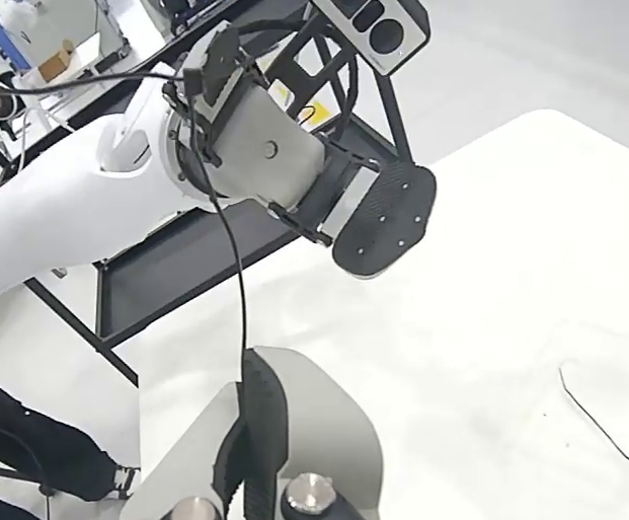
the spot at pixel (327, 489) depth:
7.9 cm
the spot at pixel (531, 247) → the spot at pixel (578, 131) length:
18.1 cm
viewer distance to the spot at pixel (564, 507):
31.4 cm
measured depth of the spot at pixel (531, 247):
49.1 cm
depth to the spot at pixel (188, 387):
52.3 cm
